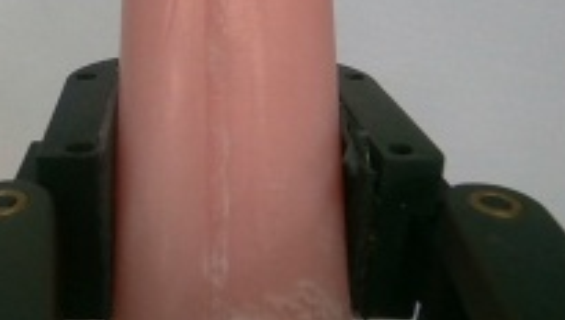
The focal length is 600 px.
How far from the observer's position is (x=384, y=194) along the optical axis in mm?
82

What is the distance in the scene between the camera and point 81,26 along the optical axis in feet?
0.71

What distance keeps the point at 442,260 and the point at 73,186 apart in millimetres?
48

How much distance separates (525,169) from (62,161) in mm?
192

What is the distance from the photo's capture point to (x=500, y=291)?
67 millimetres

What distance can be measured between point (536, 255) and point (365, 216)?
21 millimetres

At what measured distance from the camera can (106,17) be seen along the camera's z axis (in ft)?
0.72

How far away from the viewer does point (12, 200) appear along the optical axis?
0.07 m

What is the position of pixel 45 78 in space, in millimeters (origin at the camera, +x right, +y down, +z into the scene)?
(-87, -30, 209)

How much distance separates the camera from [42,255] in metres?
0.06

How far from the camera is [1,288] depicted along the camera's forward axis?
59mm

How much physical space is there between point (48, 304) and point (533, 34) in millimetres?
232

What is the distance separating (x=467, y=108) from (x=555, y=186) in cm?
4.0

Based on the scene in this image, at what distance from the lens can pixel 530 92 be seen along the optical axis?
0.787 ft

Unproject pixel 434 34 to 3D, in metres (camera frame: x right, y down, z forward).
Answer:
(0.057, -0.048, 0.240)

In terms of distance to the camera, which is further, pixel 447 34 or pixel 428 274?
pixel 447 34

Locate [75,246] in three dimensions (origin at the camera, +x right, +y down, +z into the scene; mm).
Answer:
(-28, 12, 79)

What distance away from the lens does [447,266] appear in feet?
0.26

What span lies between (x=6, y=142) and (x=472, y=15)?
0.18m
